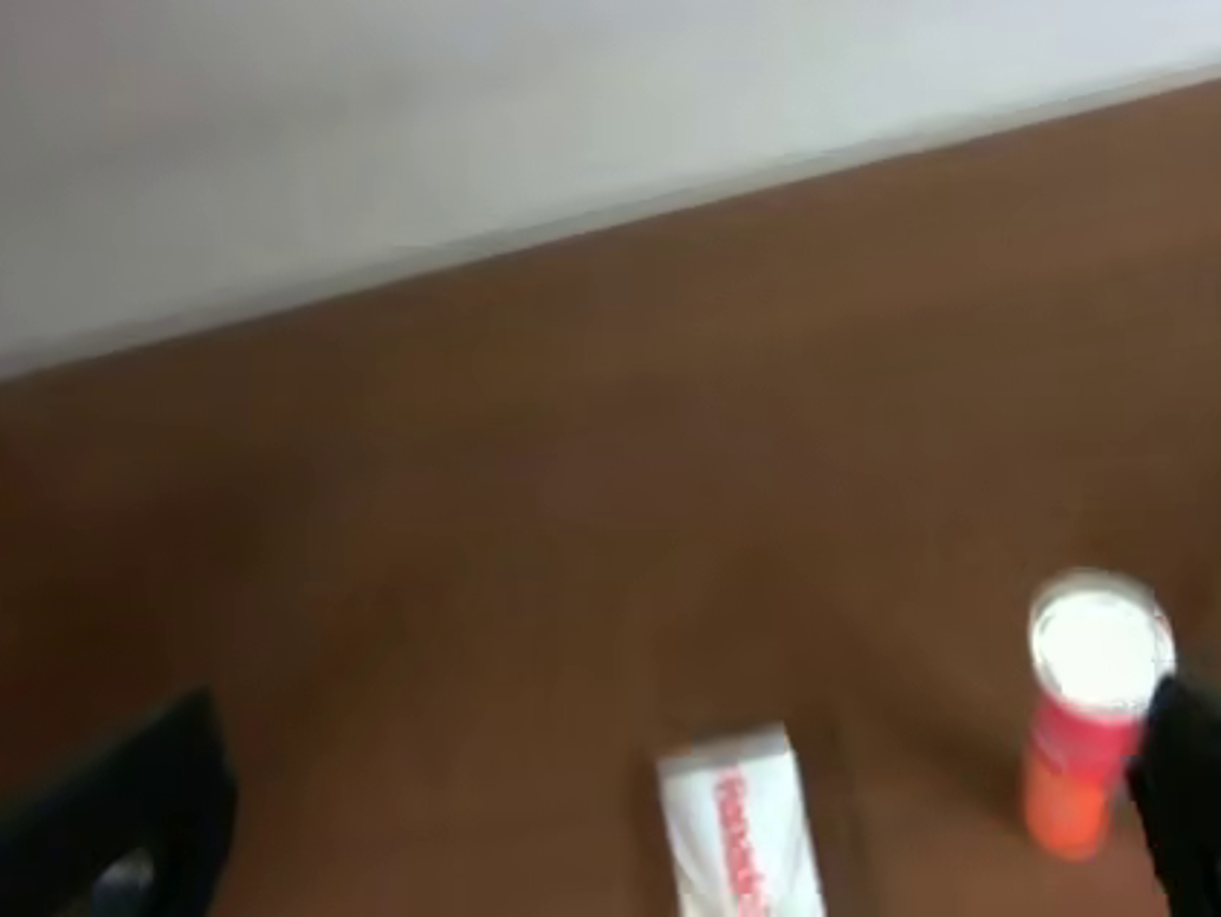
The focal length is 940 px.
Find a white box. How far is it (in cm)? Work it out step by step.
Pixel: (736, 834)
Opposite edges: (668, 844), (808, 819)
Apparent span = sqrt((808 - 668)^2 + (844 - 819)^2) = 142 px
Actual span: about 5.0 cm
Depth = focal length * actual span / apparent span = 940 * 5.0 / 142 = 33.1 cm
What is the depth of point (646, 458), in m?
0.484
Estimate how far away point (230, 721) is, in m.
0.434
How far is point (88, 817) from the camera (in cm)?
7.3
